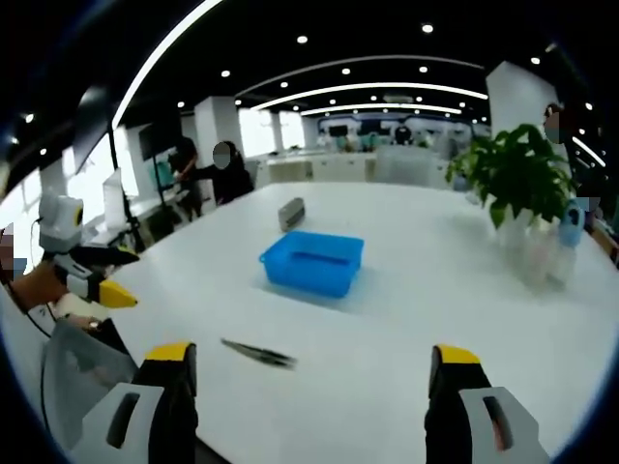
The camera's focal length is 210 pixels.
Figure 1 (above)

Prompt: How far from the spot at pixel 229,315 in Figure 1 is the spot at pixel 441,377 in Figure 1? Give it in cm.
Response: 33.0 cm

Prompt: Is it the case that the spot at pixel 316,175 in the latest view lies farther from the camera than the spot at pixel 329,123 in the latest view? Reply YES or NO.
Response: NO

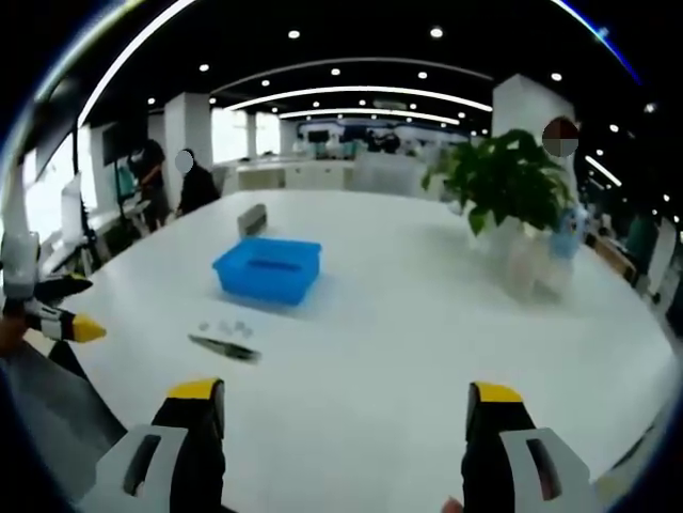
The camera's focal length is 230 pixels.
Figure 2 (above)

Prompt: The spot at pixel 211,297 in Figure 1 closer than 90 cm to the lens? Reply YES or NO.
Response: YES

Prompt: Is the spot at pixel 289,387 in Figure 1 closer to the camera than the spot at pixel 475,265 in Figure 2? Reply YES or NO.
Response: YES

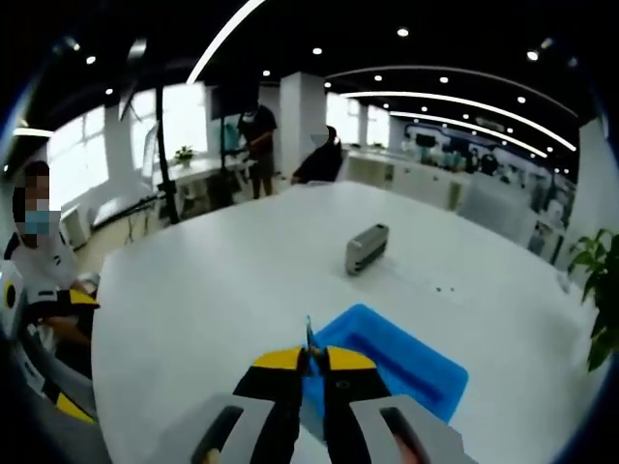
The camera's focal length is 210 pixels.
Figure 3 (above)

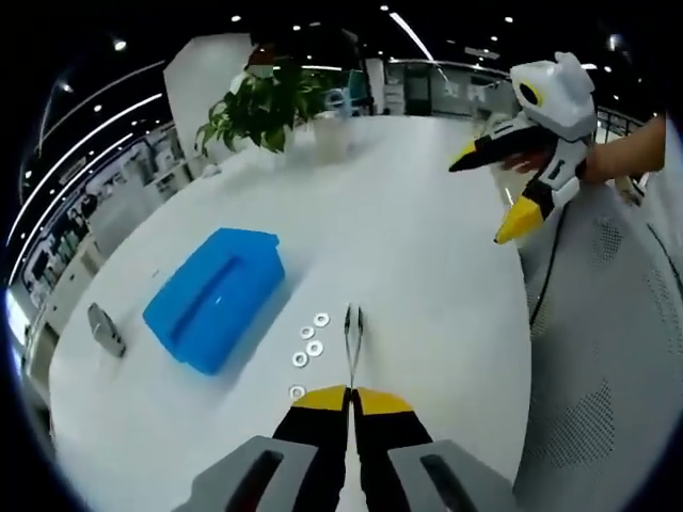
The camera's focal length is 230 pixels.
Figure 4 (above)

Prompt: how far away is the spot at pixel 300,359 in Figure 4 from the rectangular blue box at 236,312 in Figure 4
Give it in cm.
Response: 8.1 cm

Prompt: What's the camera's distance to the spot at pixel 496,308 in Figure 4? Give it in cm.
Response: 20.3 cm

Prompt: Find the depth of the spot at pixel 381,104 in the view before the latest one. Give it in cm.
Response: 461.4 cm

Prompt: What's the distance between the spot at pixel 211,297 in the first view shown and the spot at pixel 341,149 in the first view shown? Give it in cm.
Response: 519.5 cm

